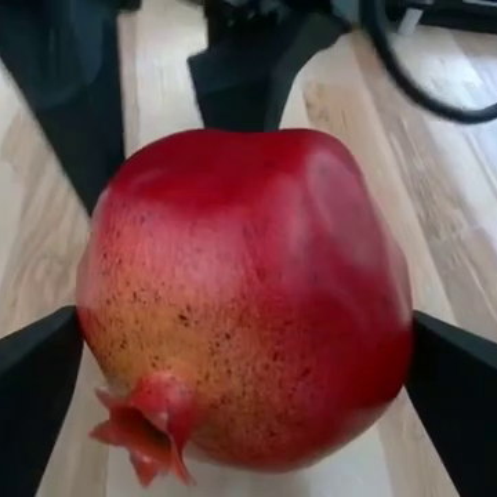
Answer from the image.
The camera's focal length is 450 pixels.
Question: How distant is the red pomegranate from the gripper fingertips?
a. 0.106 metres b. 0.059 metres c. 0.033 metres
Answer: c.

